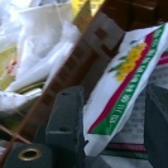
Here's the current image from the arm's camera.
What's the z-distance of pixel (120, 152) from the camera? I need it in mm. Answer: About 124 mm
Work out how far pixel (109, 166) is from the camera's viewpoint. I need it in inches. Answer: About 4.8 in
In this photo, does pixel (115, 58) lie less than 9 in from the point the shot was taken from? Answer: Yes
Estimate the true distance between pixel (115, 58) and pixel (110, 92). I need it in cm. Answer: About 4.3 cm
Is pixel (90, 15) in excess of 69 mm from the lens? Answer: Yes
